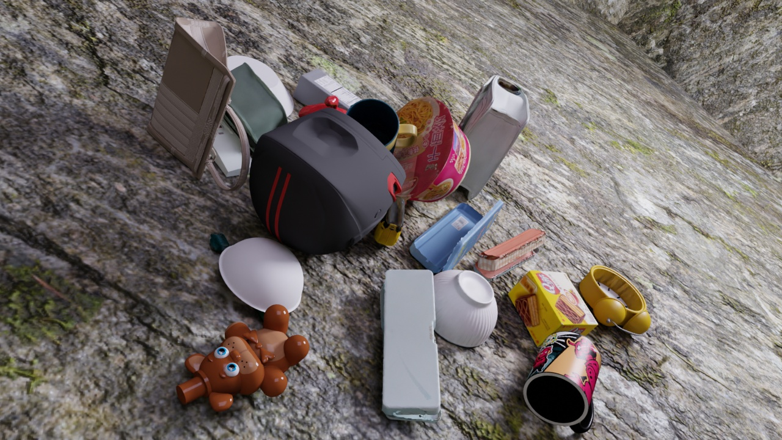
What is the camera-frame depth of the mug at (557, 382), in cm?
75.2
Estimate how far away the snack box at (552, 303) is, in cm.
86.8
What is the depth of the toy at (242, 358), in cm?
56.3
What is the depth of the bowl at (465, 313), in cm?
78.6
